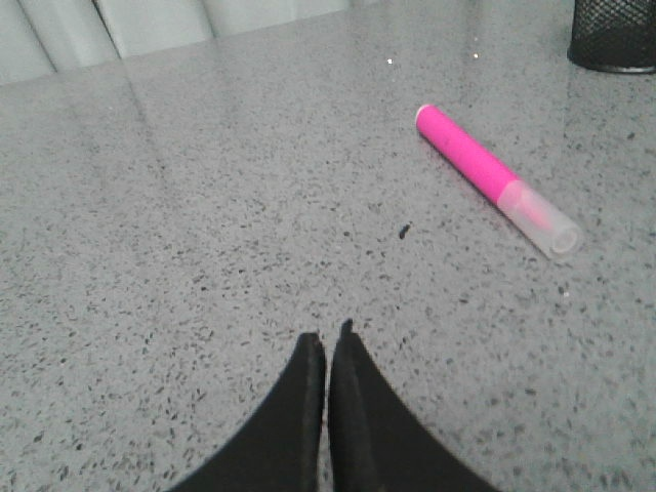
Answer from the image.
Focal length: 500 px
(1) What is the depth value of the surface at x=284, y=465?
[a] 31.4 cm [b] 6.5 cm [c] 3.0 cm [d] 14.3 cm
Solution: [b] 6.5 cm
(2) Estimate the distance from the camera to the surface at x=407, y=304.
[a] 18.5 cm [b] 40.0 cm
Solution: [a] 18.5 cm
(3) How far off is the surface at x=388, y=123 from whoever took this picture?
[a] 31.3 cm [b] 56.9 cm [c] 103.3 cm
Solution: [a] 31.3 cm
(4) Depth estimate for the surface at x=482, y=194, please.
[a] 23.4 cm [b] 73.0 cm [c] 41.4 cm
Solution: [a] 23.4 cm
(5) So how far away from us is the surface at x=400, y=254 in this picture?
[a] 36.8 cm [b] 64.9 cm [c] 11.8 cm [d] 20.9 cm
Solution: [d] 20.9 cm
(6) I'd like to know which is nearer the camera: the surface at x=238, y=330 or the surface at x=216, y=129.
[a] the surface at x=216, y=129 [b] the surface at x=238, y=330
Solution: [b] the surface at x=238, y=330
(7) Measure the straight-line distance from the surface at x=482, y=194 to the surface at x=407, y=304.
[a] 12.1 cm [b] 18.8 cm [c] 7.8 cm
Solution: [c] 7.8 cm
